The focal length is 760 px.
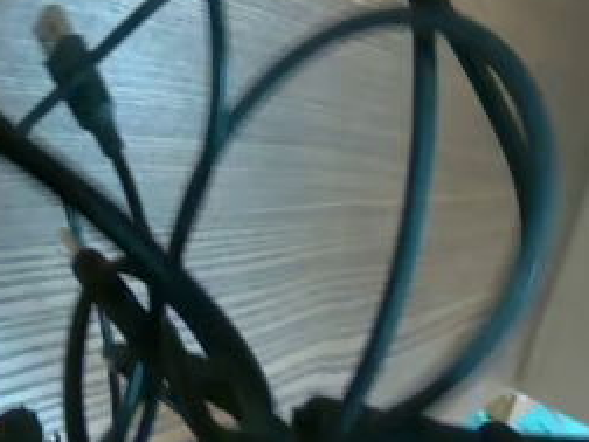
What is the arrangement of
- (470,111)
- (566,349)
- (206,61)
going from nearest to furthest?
1. (206,61)
2. (470,111)
3. (566,349)

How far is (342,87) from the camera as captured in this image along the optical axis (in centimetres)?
42.7

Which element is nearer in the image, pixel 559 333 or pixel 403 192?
pixel 403 192

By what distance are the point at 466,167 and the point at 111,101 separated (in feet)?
1.22

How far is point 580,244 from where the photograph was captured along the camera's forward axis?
941 millimetres

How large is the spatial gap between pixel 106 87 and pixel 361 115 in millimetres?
196

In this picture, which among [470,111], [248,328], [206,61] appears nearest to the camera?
[206,61]

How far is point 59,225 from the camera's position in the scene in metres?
0.30

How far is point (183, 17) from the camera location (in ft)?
1.02

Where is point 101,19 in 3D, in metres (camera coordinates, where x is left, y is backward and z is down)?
(0.073, -0.280, -0.076)

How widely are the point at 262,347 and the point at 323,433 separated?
31.8 centimetres

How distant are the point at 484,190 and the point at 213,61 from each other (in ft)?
1.25

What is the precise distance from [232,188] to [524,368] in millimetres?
721

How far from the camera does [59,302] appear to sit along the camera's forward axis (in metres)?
0.32

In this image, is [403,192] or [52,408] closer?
[52,408]

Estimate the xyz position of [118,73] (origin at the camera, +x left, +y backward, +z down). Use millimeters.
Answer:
(70, -296, -58)

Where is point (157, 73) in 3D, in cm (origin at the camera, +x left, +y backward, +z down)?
(5.7, -31.3, -6.2)

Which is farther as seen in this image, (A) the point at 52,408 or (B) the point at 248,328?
(B) the point at 248,328

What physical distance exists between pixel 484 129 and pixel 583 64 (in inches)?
8.01

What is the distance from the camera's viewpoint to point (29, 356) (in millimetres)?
314

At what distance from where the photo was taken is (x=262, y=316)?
44.7cm

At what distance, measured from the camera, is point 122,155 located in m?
0.31

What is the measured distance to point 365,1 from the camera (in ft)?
1.35
